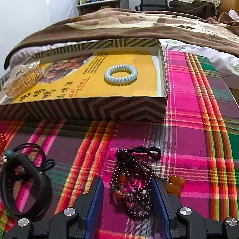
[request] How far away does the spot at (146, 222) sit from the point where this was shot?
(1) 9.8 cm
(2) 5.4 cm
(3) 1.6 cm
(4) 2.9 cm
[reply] 1
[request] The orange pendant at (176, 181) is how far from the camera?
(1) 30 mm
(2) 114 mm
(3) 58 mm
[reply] 2
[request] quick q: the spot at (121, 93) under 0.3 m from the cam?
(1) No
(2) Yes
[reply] 2
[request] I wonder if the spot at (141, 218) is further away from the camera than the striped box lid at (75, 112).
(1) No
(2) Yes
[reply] 1
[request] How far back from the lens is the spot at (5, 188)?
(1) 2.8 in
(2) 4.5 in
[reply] 2
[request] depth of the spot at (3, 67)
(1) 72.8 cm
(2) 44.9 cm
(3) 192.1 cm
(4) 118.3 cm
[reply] 4
